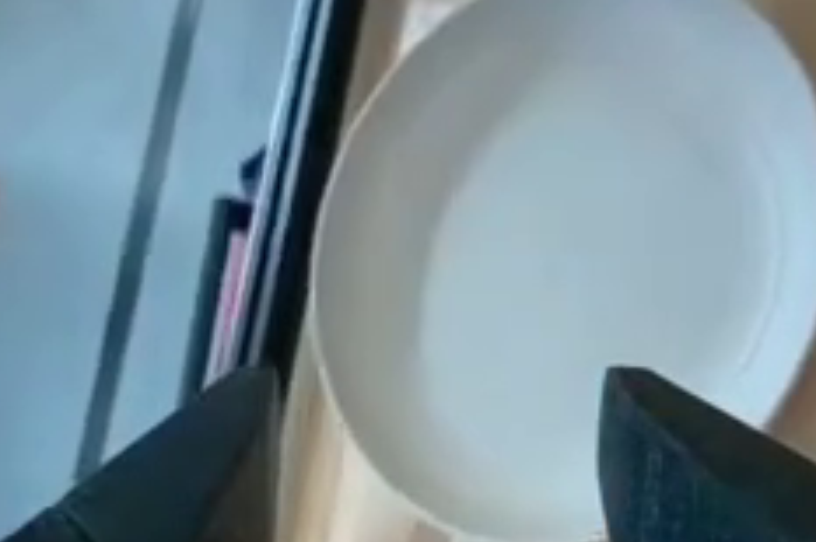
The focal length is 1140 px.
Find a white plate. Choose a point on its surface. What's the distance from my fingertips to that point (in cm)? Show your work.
Where the fingertips would meet: at (455, 421), depth: about 11.0 cm
White plate: at (579, 194), depth: about 40.2 cm
Ahead = object depth - fingertip depth = 40.2 - 11.0 = 29.2 cm
Right of the fingertips: about 7.1 cm
Down from the fingertips: about -2.9 cm
Total distance = sqrt(ahead^2 + right^2 + down^2) = sqrt(29.2^2 + 7.1^2 + (-2.9)^2) = 30.2 cm
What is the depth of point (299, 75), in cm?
50.4
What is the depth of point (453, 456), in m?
0.40
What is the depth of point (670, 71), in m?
0.39
